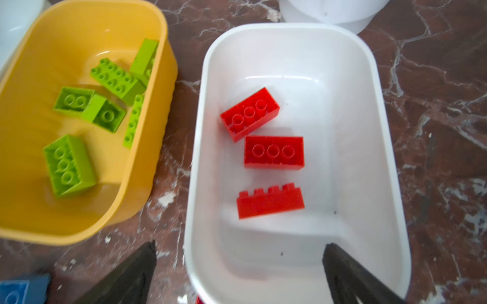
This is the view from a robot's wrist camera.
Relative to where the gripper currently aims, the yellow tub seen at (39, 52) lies 0.230 m left and 0.096 m up.
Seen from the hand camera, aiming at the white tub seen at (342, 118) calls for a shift up.
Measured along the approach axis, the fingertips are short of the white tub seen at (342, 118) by 0.130 m.
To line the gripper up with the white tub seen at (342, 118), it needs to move 0.124 m right.
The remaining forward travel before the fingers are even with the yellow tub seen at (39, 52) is 0.171 m.
